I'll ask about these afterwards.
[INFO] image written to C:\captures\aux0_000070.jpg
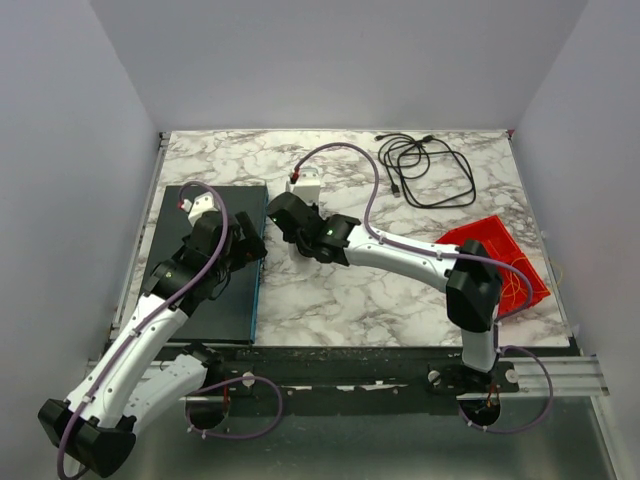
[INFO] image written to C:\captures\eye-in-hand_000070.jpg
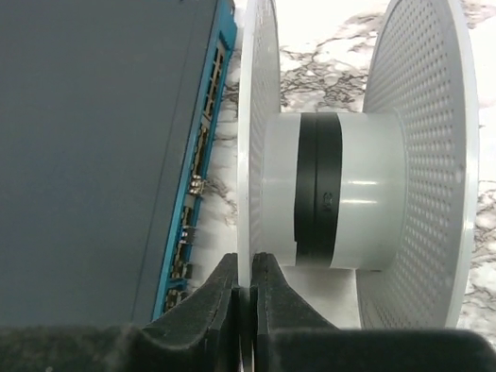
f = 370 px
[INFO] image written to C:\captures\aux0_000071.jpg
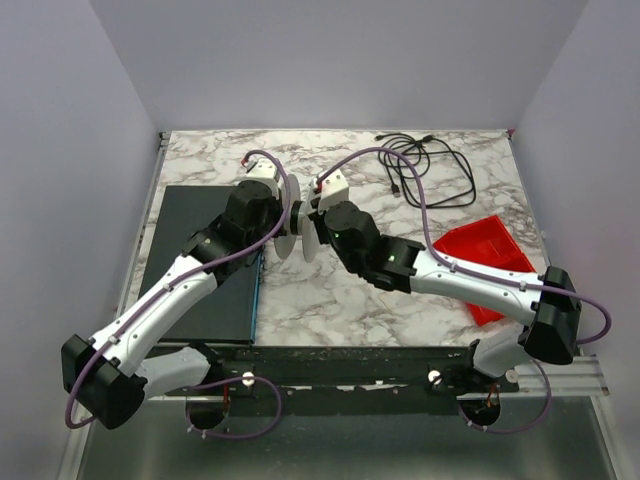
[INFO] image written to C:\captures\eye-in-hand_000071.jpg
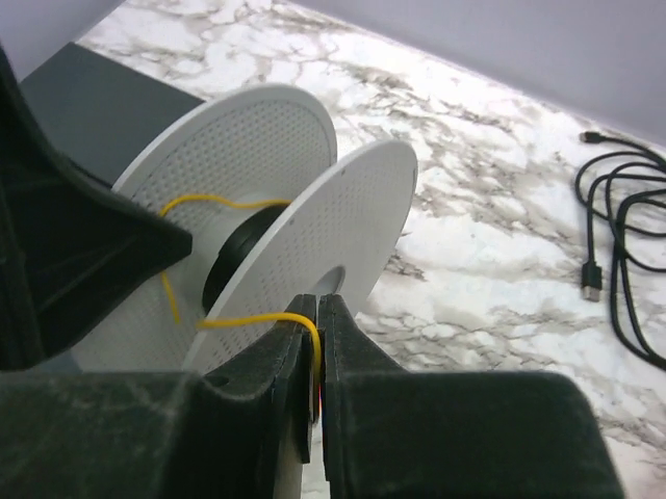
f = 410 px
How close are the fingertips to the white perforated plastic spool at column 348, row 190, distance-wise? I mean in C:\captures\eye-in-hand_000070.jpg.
Looks like 55 mm.
